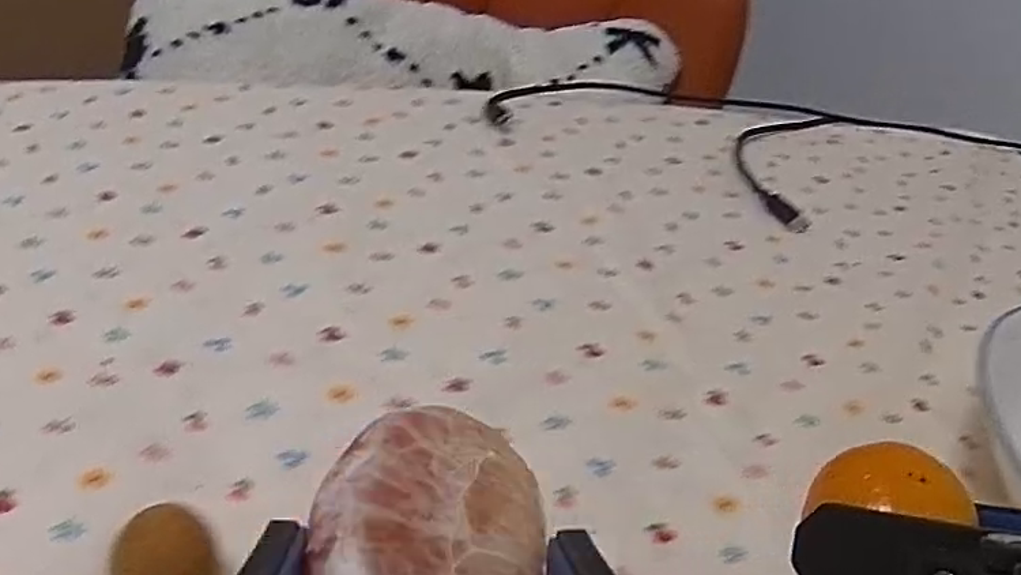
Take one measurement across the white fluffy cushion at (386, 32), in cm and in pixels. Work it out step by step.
Physical span ≈ 47.7 cm
Edge pixels: (130, 22), (674, 45)
Span in the image = √((674 − 130)² + (45 − 22)²) = 544 px
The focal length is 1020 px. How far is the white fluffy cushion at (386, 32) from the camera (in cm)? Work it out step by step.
Depth = focal length × physical span / span in the image = 1020 × 47.7 / 544 = 89.4 cm
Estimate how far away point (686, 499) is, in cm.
29.0
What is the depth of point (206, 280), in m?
0.351
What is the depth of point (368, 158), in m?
0.455
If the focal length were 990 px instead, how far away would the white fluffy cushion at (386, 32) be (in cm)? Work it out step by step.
Depth = focal length × physical span / span in the image = 990 × 47.7 / 544 = 86.8 cm
